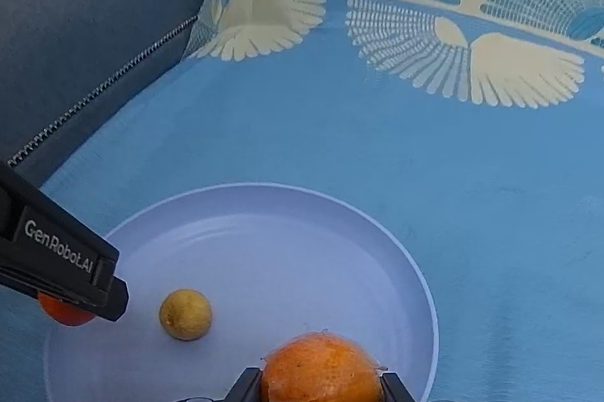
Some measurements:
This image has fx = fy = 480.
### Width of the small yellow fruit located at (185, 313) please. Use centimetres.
My estimate is 2.7 centimetres.

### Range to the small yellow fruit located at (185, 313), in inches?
Roughly 9.3 inches from the viewpoint.

